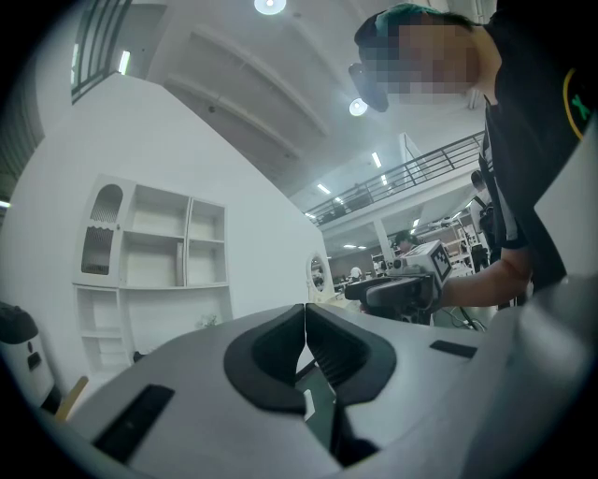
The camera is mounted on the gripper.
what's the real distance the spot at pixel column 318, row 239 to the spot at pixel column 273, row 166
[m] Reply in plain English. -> About 3.55 metres.
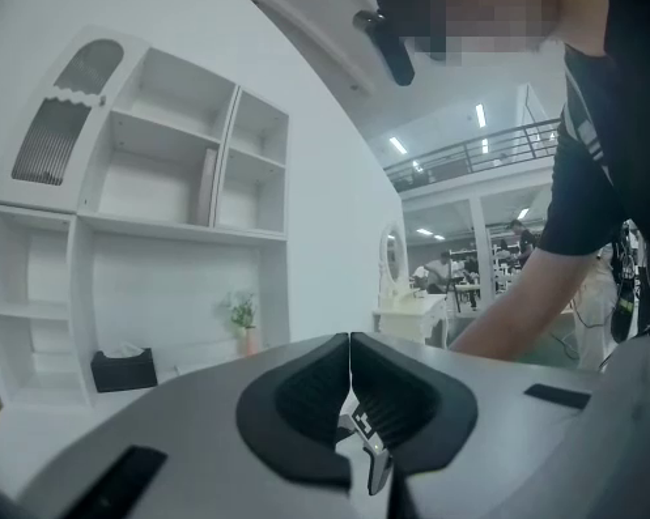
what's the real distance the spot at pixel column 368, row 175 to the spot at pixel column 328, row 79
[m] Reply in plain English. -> About 3.43 metres.
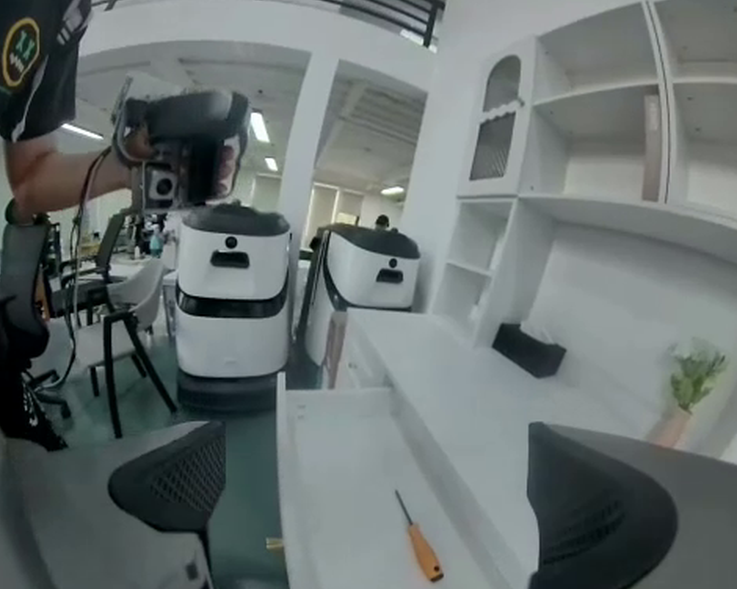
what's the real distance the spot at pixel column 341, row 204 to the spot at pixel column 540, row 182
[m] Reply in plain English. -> About 3.55 metres.
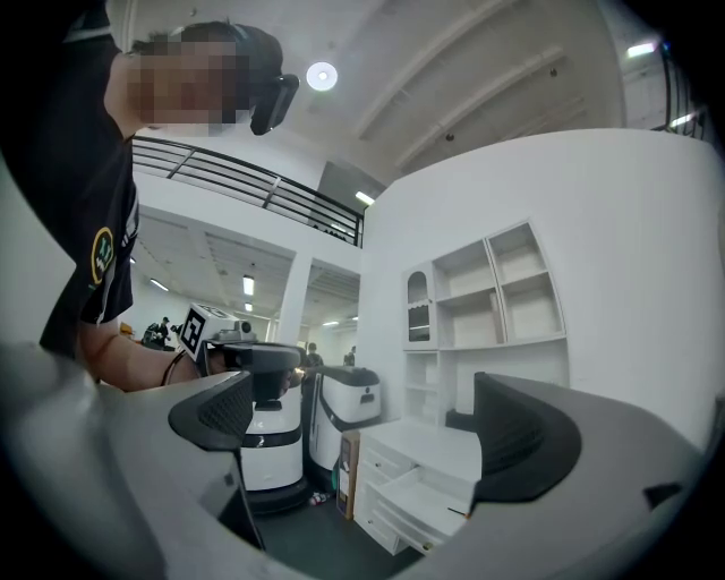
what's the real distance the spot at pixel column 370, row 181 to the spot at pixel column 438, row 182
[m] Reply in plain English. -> About 2.37 metres.
